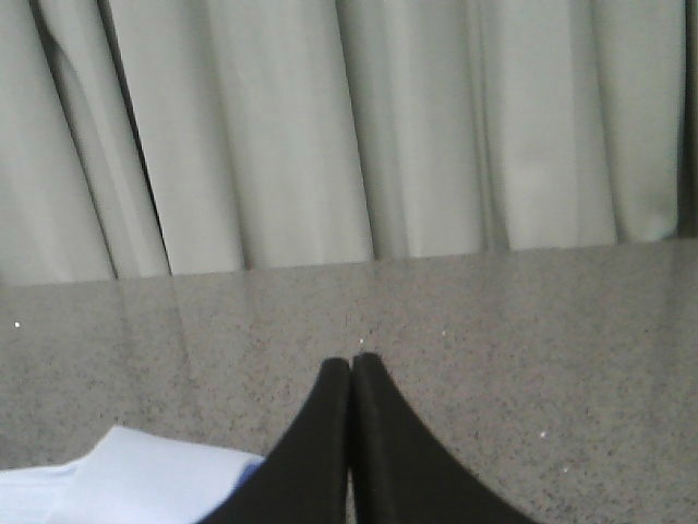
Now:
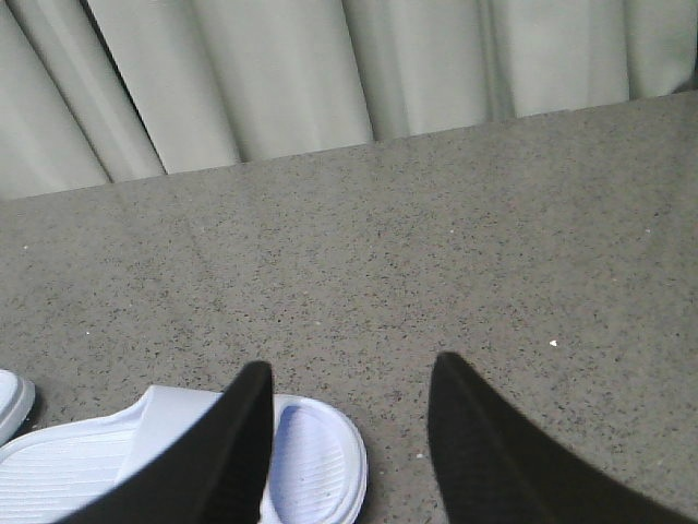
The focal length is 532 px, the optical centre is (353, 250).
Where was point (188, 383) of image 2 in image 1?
hidden
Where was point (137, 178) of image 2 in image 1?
[142, 276]
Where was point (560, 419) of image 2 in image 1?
[550, 508]
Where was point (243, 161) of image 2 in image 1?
[247, 268]
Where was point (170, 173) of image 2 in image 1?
[175, 273]
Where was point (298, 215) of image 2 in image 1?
[292, 312]
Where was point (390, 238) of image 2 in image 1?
[382, 335]
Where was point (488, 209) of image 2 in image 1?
[480, 317]
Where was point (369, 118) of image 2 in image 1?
[371, 238]
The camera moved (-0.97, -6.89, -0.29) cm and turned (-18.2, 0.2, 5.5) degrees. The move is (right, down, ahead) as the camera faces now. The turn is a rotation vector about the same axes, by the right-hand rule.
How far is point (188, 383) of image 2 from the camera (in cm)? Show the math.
Match in image 1: hidden, so can't triangulate
Depth ≈ 39.1 cm
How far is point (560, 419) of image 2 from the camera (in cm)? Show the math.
Match in image 1: (550, 508)
Lens distortion: small
With the camera's turn undone = (550, 508) rotated by (18.2, -0.2, -5.5) degrees = (545, 304)
Shift in y = 304 - 419 = -115 px
Pixels from centre = 304 - 250 = 54 px
Depth = (focal length * move down - pixels from centre * move ahead) / shift = (532 * (-6.89) - 54 * (-0.29)) / (-115) = (-3665.48 - (-15.66)) / (-115) = -3649.82 / (-115) = 31.7 cm
